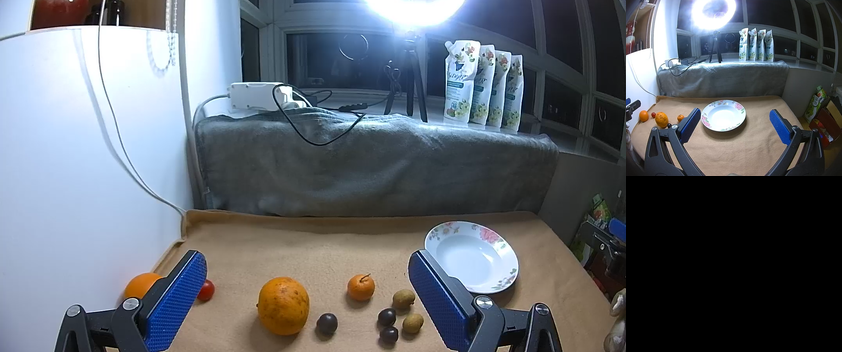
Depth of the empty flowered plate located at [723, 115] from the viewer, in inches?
13.5 inches
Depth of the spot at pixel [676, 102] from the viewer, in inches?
16.4 inches
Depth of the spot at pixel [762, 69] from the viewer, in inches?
15.1 inches
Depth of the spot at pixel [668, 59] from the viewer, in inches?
15.5 inches
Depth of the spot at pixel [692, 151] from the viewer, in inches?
7.1 inches
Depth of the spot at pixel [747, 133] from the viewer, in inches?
10.2 inches
